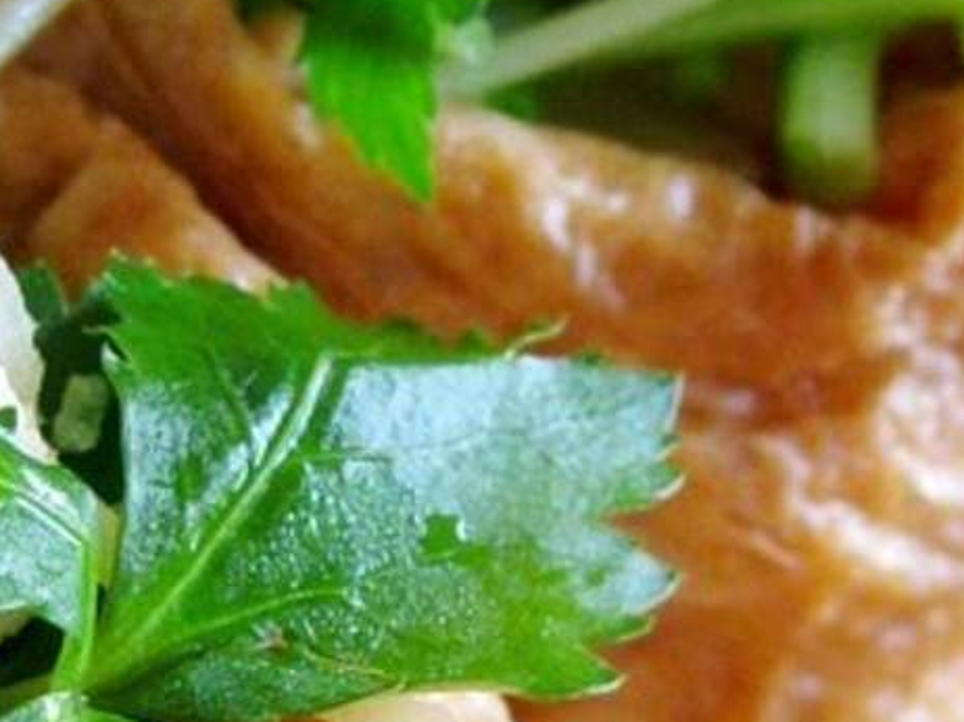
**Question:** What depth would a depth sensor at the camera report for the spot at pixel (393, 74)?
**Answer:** 0.192 m

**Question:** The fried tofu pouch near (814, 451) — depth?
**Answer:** 0.202 m

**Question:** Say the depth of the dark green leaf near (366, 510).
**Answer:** 0.164 m

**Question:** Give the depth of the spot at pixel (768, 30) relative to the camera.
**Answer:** 0.204 m

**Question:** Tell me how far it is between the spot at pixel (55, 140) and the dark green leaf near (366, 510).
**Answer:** 0.040 m

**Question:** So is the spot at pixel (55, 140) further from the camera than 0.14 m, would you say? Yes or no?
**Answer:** Yes

